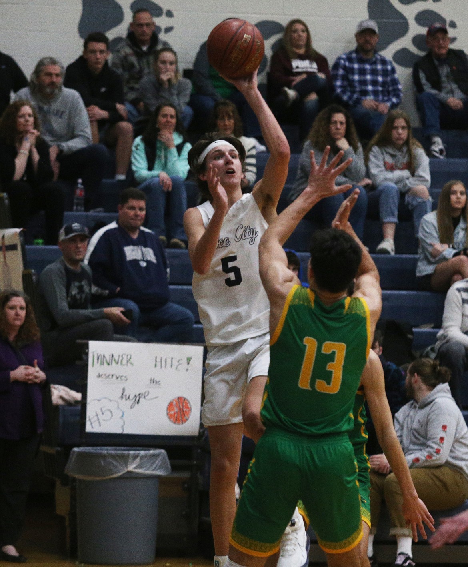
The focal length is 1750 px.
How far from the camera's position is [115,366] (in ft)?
41.5

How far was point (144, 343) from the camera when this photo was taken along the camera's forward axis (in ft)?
42.0

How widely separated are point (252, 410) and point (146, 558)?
5.06 m

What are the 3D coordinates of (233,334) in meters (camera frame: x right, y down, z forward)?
(0.00, 0.23, 7.76)

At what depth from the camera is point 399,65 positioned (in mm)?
21245

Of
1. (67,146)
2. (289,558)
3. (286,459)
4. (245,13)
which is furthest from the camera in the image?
(245,13)

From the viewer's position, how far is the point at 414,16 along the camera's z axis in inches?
835

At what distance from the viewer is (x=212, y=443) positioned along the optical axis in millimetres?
7922

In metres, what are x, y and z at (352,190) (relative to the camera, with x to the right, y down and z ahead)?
(1.14, -0.89, 16.81)

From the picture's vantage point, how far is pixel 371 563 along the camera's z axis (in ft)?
40.2

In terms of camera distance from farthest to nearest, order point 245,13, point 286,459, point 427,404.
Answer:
point 245,13 > point 427,404 > point 286,459

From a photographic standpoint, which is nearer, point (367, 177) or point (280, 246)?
point (280, 246)

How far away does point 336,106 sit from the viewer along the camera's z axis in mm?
16937

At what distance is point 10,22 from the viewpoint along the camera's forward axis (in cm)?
1990

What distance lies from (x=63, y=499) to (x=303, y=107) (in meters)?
7.62

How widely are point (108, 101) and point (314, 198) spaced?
11774 mm

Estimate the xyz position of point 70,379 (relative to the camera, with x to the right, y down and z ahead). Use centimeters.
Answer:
(-133, 78, 1428)

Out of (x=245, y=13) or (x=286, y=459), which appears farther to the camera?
(x=245, y=13)

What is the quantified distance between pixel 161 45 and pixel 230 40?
11697mm

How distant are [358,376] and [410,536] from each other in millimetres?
5538

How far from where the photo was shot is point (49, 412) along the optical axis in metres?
13.0

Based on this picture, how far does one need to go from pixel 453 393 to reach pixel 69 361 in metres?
3.05

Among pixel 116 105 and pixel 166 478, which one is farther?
pixel 116 105
